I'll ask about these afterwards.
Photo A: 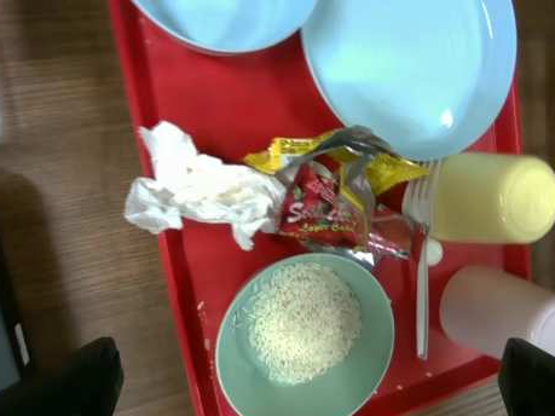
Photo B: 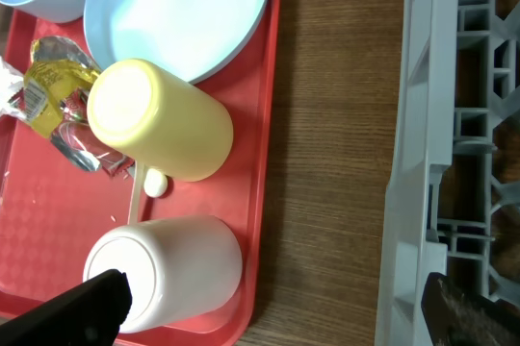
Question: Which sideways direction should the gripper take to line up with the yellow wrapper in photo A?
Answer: right

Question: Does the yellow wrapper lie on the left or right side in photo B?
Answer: left

